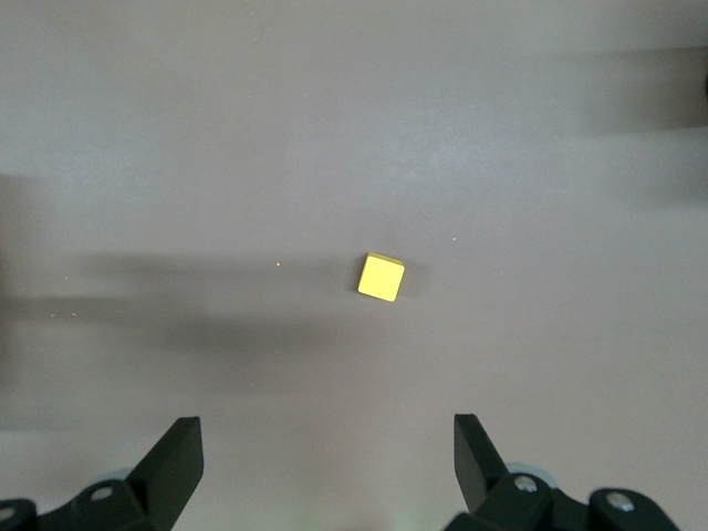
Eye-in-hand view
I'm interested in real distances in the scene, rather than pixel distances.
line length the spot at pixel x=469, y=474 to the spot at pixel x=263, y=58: 0.57 m
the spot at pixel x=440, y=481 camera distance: 0.66 m
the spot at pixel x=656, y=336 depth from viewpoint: 0.61 m
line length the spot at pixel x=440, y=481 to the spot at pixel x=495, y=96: 0.57 m
